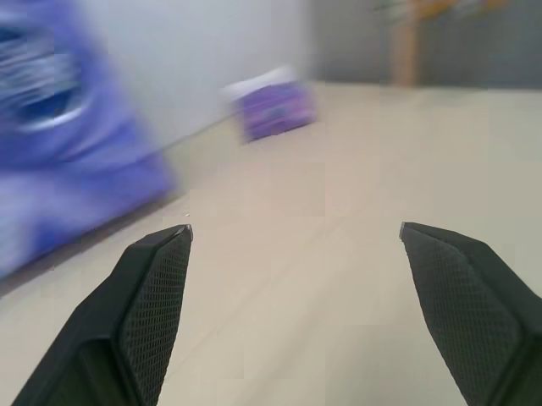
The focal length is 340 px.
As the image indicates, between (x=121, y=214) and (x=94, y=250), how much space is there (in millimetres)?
61

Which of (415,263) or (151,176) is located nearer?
(415,263)

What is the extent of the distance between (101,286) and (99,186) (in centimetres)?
35.9

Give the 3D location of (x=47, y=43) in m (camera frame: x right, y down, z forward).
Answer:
(-0.253, -0.186, 0.378)

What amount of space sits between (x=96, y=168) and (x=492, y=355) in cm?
41.0

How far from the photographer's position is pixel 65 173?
37.0 cm

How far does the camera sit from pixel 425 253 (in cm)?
8.9

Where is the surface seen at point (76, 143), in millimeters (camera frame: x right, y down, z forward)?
(-220, -72, 379)

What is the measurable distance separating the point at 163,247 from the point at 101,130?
0.37 metres

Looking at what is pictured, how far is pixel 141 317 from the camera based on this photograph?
6.5 centimetres

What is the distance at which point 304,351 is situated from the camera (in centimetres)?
21.5

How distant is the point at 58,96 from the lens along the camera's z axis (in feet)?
1.23

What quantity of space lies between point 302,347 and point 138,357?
6.87 inches

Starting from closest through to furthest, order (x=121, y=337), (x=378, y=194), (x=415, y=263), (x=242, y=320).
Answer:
(x=121, y=337)
(x=415, y=263)
(x=242, y=320)
(x=378, y=194)

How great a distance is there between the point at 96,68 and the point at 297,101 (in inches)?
12.29

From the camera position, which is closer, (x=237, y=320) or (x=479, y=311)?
(x=479, y=311)

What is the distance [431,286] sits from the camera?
8.6 cm

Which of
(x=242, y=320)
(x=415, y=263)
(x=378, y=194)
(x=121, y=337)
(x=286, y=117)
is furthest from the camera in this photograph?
(x=286, y=117)

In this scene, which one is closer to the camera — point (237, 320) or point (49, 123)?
point (237, 320)

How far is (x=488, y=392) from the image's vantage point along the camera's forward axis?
64 millimetres

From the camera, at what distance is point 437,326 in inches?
3.24

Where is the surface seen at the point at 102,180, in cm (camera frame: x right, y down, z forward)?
(-19.3, -2.9, 38.7)

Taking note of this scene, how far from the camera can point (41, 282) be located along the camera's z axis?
0.34 metres
